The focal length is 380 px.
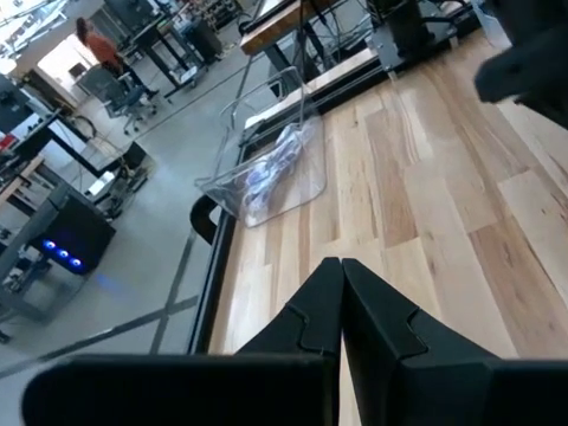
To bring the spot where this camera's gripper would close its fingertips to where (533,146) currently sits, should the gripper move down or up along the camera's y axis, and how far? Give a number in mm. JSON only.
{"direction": "up", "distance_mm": 90}

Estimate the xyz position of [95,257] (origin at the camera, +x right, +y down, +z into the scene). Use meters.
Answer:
(-1.638, 0.387, 3.416)

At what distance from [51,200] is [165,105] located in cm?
286.4

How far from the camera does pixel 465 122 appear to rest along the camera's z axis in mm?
472

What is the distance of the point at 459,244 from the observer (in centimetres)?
35.8

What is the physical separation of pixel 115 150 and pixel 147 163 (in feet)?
1.60

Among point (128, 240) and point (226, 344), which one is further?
point (128, 240)

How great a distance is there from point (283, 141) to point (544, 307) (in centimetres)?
50.0

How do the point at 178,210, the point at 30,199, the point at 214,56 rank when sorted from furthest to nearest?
1. the point at 214,56
2. the point at 30,199
3. the point at 178,210

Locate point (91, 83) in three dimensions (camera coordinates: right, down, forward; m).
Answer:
(-2.536, -1.713, 5.199)

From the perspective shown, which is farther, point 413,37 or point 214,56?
point 214,56

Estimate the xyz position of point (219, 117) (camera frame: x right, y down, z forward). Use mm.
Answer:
(-709, -1057, 4310)

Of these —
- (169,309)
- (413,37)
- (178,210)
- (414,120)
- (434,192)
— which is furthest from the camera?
(178,210)

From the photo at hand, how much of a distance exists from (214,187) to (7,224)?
3.67 m

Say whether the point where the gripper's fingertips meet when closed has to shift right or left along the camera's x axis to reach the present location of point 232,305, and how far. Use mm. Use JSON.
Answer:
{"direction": "left", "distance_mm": 82}

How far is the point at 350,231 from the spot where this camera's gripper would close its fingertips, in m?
0.36

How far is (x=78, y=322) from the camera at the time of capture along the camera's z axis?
2863 millimetres

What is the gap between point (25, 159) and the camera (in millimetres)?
3620

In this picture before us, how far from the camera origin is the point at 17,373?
2.86 metres

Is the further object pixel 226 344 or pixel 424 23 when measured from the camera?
pixel 424 23

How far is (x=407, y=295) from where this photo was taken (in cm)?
35.5

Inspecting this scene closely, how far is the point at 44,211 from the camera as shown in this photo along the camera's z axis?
3317 millimetres

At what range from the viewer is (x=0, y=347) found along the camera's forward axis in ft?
11.08

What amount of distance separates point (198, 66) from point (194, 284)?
4.39 meters

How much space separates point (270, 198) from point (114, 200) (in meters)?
3.95

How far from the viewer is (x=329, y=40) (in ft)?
8.88

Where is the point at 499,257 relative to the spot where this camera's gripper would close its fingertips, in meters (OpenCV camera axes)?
(0.174, 0.019, 0.217)
